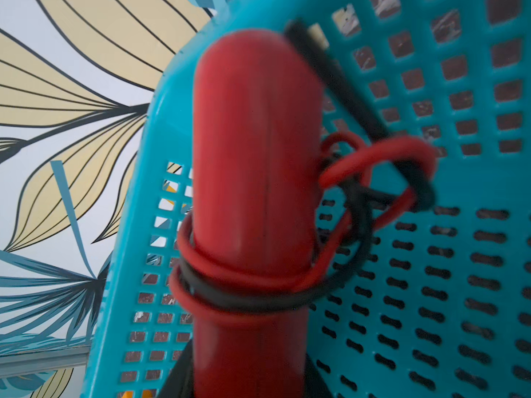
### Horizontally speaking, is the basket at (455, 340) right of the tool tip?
yes

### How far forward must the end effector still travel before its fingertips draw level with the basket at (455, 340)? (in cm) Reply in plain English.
Only counting the approach direction, the basket at (455, 340) is forward of the fingertip plane by 0.8 centimetres.

